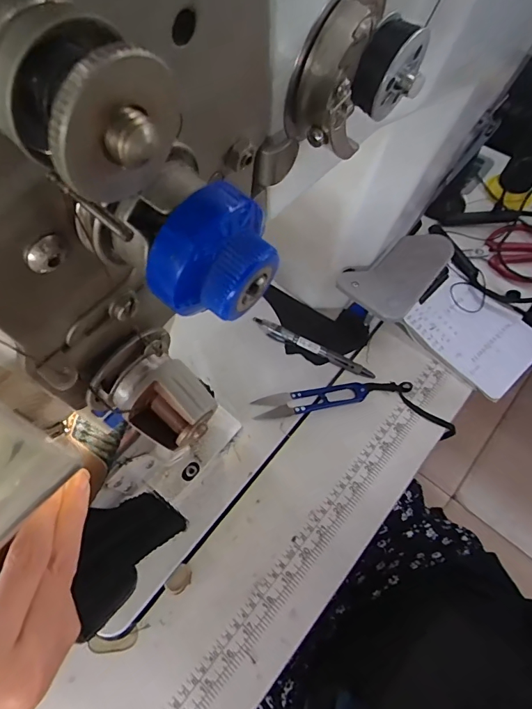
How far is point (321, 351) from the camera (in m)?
0.448
